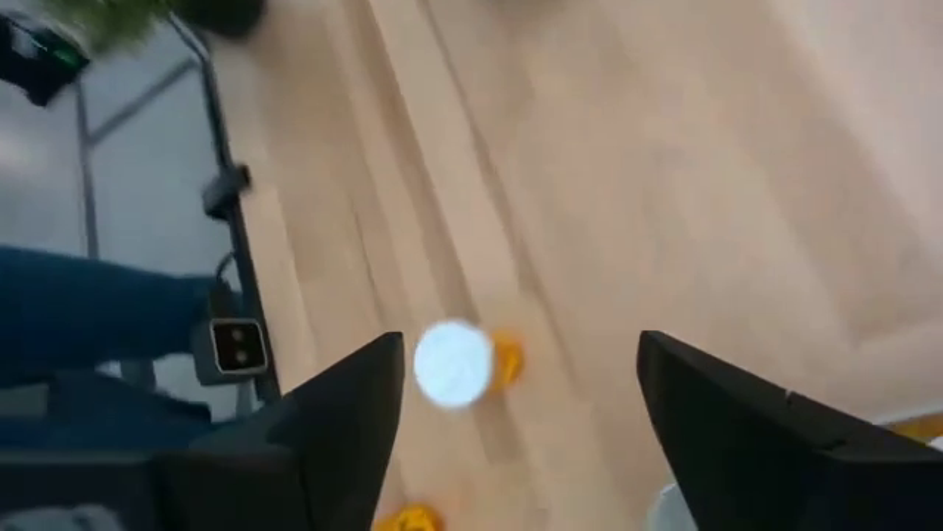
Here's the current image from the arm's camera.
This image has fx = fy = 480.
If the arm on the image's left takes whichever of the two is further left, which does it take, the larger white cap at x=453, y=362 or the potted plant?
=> the potted plant
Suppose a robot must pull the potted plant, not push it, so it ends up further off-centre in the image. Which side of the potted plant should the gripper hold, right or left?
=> left
